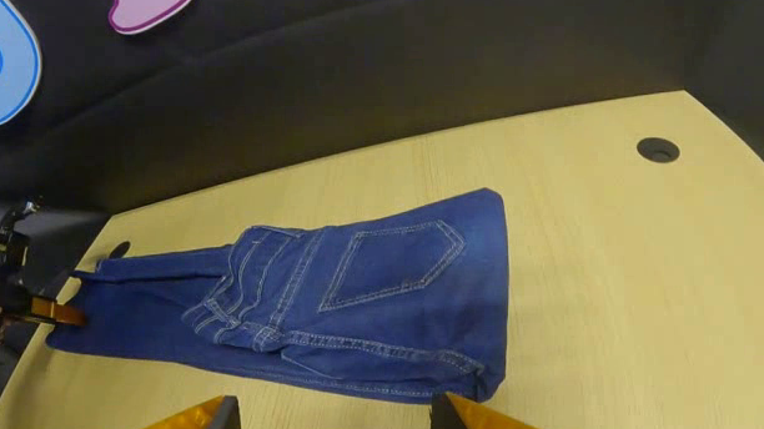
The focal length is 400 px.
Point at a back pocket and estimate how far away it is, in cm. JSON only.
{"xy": [400, 257], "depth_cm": 36.7}
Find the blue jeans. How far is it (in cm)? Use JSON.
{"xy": [355, 311], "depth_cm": 34.0}
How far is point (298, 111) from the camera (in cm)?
50.5
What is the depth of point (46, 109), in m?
0.483
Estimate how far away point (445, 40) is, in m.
0.397
